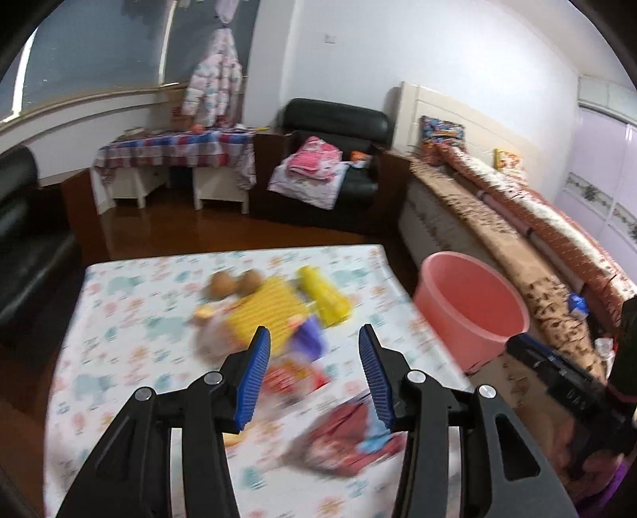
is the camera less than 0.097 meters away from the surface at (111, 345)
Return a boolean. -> false
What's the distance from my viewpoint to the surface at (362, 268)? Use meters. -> about 0.406 meters
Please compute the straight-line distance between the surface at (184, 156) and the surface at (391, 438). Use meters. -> about 1.628 meters
